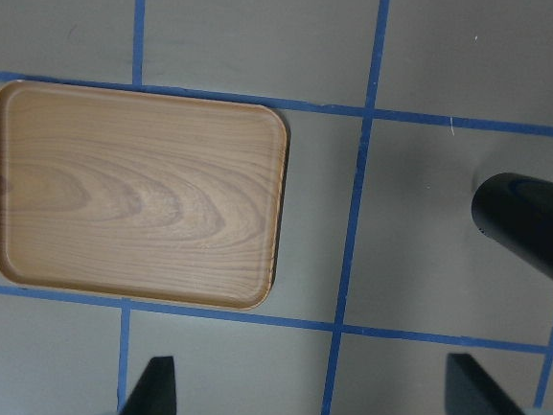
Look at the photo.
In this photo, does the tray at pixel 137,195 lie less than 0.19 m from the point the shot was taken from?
no
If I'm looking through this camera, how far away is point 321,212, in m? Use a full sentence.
The distance between the lens and point 321,212 is 0.482 m.
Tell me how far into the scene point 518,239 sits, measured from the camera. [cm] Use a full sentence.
The distance between the lens and point 518,239 is 35.1 cm.
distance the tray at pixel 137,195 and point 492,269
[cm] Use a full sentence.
The 3D distance between the tray at pixel 137,195 and point 492,269 comes to 39.7 cm.
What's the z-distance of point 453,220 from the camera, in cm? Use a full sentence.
Measured from the camera, point 453,220 is 47.9 cm away.
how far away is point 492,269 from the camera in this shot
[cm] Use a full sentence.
Point 492,269 sits 48.9 cm from the camera.
